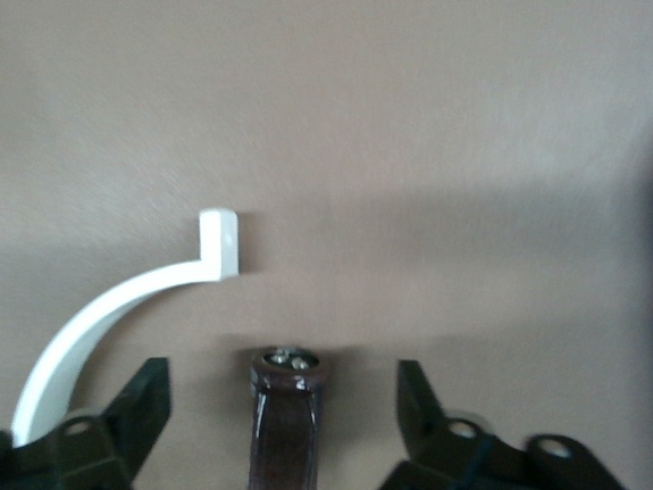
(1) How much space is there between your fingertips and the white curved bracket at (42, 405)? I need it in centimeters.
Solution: 9.3 cm
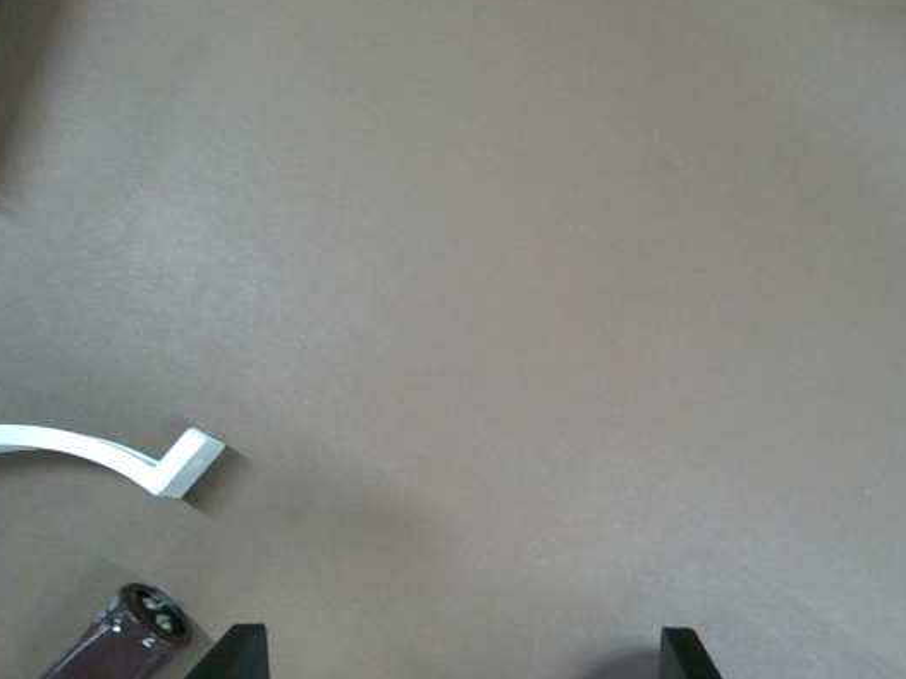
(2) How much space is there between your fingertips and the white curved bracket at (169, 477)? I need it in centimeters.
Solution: 12.3 cm
